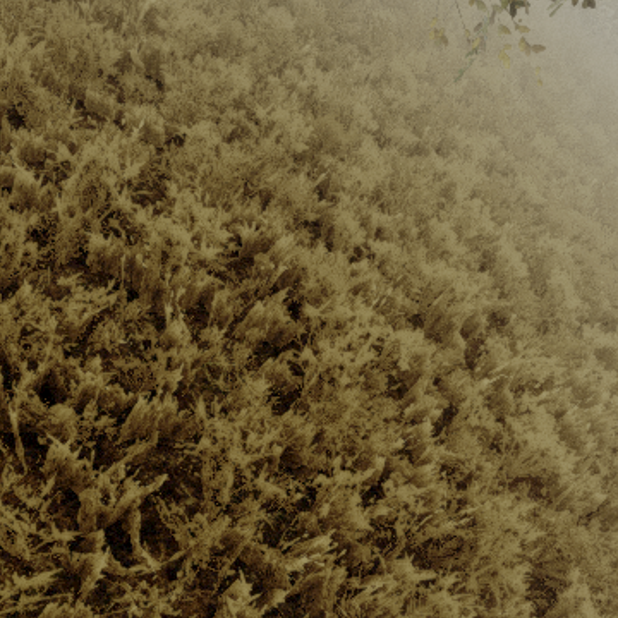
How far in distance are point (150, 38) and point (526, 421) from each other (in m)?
5.14

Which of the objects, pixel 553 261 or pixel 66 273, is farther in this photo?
pixel 553 261

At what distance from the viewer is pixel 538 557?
373 cm

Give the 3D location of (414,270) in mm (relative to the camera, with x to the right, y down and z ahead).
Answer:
(1005, -362, 5095)

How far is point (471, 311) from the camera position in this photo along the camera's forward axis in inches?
212

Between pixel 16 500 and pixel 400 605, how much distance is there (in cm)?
204

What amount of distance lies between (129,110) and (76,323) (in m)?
2.43

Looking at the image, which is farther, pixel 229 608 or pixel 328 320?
pixel 328 320

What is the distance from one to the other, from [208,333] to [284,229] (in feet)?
3.90

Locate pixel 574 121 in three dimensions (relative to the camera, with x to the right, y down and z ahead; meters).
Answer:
(6.22, -4.39, 12.46)

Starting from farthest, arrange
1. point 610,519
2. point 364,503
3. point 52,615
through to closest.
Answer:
point 610,519 > point 364,503 > point 52,615

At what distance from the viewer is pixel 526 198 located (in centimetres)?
748

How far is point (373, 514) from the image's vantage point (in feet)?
11.2

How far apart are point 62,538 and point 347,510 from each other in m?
1.51

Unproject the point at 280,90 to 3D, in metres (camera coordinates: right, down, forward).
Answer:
(-0.28, -2.36, 5.99)

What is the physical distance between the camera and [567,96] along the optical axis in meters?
12.4

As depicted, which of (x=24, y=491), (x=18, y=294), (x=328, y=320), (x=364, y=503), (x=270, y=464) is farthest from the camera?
(x=328, y=320)

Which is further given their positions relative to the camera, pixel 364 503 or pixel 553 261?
pixel 553 261

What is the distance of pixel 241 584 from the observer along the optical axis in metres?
2.75

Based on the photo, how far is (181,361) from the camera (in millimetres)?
3563

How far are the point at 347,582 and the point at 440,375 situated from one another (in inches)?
78.5

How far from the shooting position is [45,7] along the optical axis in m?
5.33

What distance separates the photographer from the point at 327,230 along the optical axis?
5319 mm
